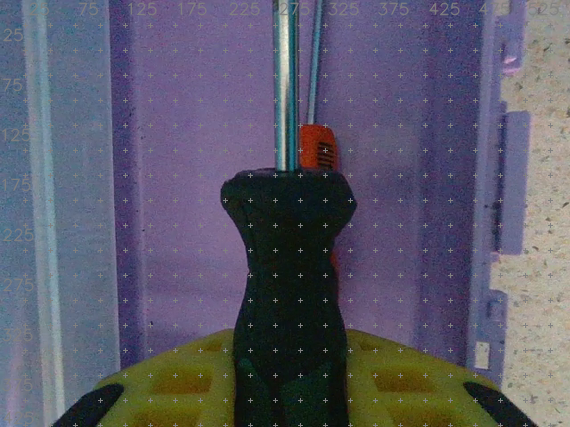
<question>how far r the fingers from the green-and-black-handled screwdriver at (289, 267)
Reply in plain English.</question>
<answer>Close to 0.037 m.</answer>
